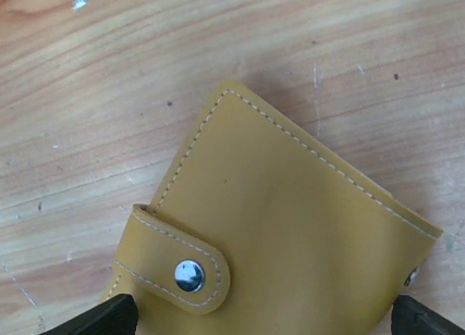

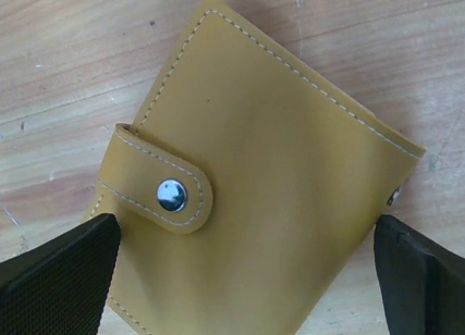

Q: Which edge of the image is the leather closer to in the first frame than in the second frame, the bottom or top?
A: Bottom.
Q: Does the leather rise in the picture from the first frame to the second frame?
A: Yes.
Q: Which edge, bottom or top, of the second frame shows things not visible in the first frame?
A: Bottom.
